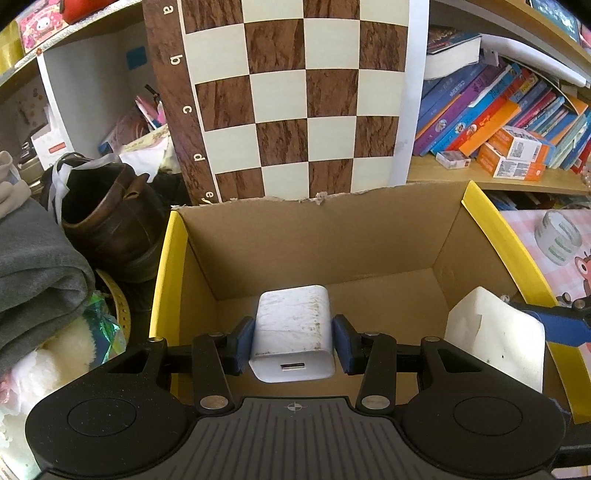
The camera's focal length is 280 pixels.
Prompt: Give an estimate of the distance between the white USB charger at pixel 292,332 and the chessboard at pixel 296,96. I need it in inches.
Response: About 5 inches.

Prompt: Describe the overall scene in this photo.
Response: A black gripper with blue pads holds a white charger-like block over an open cardboard box with yellow edges, and another white block sits to the right. A chessboard stands upright behind the box. Cluttered shelves, books, a brown shoe and some grey fabric surround it.

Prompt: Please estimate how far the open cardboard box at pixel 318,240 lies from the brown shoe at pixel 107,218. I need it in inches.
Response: About 6 inches.

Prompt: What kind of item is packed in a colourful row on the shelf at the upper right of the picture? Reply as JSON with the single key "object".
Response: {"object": "books"}

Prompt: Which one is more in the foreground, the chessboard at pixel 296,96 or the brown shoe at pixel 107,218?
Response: The chessboard.

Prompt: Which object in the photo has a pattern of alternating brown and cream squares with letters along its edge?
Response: It is a chessboard.

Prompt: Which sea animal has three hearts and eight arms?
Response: The octopus has three hearts and eight arms.

